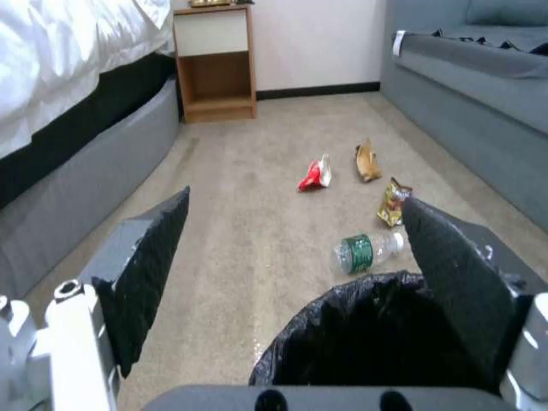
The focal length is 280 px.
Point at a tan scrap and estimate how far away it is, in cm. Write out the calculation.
Position in the image: (367, 161)
Opposite edges: (360, 143), (372, 180)
Size in pixels = √((372 − 360)² + (180 − 143)²) = 39 px
Real size ≈ 14.5 cm
Depth = focal length × real size / size in pixels = 280 × 14.5 / 39 = 104.1 cm
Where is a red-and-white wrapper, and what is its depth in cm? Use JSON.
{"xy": [314, 174], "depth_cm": 93.8}
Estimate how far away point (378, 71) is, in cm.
181.8
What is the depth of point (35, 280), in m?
0.667
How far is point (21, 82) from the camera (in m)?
0.538
